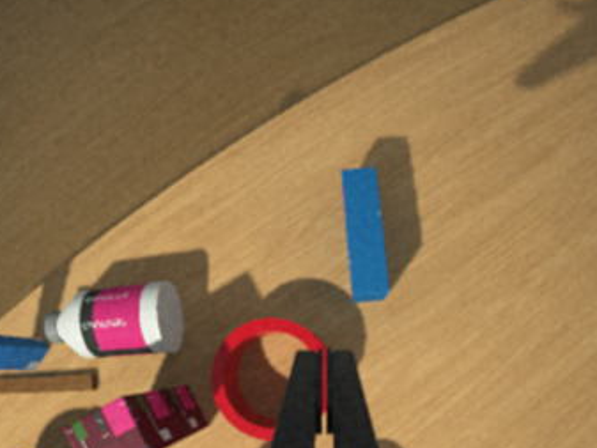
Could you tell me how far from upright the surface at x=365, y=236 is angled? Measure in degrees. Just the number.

90

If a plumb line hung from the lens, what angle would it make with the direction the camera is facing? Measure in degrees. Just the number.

17

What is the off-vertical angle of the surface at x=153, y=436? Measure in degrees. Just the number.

1

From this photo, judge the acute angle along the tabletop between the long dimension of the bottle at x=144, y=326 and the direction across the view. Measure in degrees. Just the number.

6

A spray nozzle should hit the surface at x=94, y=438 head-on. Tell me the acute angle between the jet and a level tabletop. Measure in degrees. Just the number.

90

